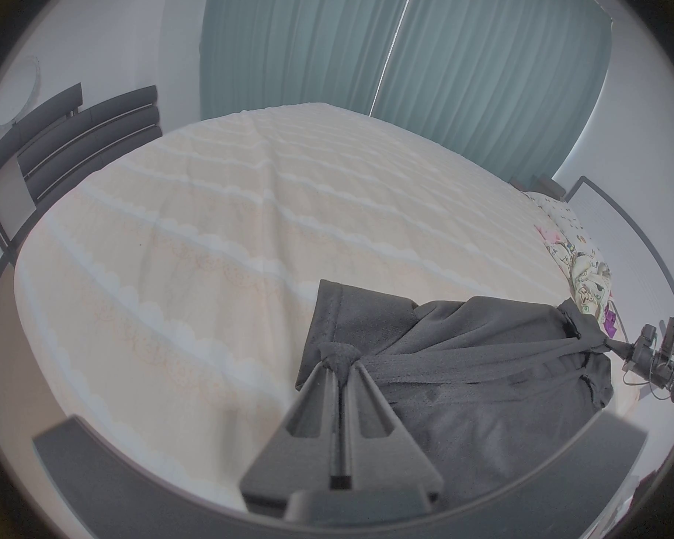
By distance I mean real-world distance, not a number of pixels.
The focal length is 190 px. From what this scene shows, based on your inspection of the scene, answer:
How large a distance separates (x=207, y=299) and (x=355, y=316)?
0.340 feet

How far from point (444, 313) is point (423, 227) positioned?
0.480 feet

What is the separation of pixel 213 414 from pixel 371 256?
0.17 metres

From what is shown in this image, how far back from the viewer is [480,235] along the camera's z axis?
0.28 m

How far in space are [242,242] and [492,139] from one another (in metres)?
1.87

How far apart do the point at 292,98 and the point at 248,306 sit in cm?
181.0

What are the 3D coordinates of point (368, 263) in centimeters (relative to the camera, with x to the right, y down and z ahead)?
(3.0, -0.6, 18.0)

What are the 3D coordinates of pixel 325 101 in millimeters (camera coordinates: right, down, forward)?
(-96, -1298, 1182)

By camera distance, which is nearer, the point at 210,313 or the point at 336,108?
the point at 210,313

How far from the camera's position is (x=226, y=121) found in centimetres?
38.5

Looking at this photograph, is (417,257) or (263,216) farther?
(417,257)

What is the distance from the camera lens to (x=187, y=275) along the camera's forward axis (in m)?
0.13

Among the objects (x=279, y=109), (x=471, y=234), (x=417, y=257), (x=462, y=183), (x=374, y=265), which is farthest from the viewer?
(x=279, y=109)

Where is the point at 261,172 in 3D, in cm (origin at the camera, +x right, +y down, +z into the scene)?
(-10.3, -13.2, 23.5)

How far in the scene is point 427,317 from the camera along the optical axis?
132 millimetres

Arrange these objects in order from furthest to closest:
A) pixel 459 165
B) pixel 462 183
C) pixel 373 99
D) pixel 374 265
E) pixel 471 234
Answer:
pixel 373 99 > pixel 459 165 > pixel 462 183 > pixel 471 234 > pixel 374 265

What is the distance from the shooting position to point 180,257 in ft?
0.43

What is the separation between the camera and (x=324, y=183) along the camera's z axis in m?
0.26

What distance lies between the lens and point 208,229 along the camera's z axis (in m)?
0.16

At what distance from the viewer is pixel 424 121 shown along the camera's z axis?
1.12 m

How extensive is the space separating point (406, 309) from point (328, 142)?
405mm

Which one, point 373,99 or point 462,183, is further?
point 373,99

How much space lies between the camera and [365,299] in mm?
127
